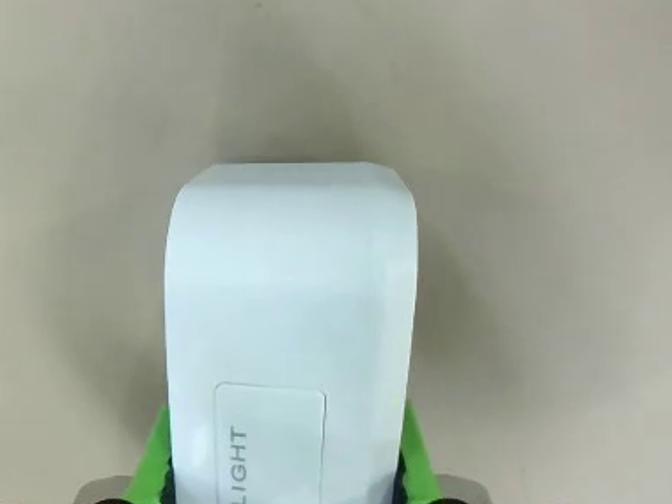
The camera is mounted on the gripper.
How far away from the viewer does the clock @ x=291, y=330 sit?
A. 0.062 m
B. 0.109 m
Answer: B
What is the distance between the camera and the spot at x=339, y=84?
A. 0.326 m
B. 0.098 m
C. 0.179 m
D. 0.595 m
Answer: C
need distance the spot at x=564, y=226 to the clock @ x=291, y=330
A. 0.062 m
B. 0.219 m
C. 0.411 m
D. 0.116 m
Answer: D
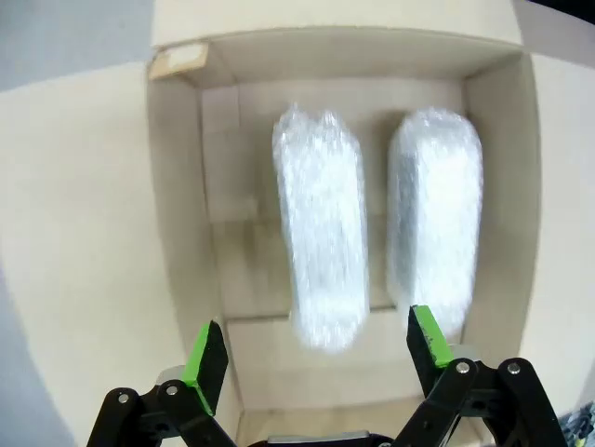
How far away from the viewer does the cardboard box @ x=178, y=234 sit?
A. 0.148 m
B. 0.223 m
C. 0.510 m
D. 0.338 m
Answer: B
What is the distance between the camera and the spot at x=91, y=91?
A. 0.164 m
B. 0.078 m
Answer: A
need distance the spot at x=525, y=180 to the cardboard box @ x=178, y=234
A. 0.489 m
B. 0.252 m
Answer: B
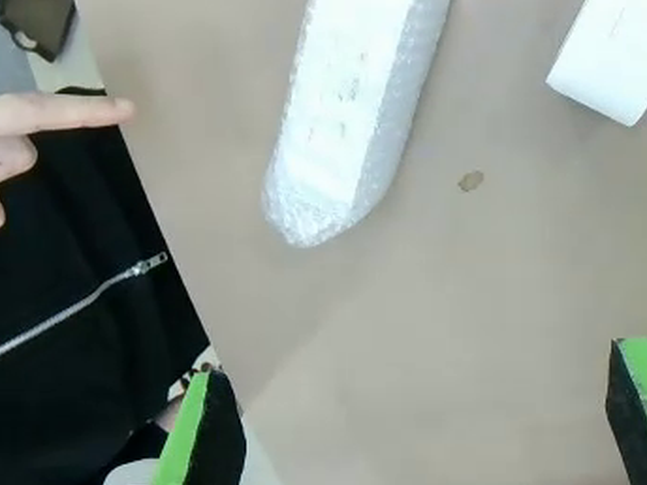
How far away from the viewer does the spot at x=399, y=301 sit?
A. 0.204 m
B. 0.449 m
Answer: B
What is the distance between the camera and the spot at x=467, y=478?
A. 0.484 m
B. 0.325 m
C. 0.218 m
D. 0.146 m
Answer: A
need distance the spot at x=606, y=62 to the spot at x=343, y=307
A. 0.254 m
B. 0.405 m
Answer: A
